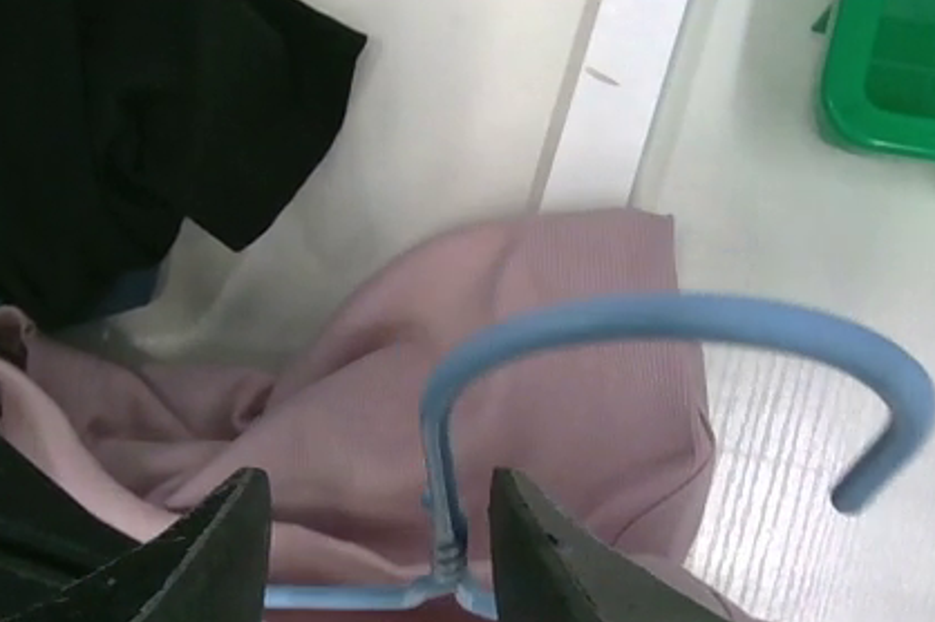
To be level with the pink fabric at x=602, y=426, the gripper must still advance 7.9 centimetres.
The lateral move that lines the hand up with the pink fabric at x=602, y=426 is 6.6 centimetres right.
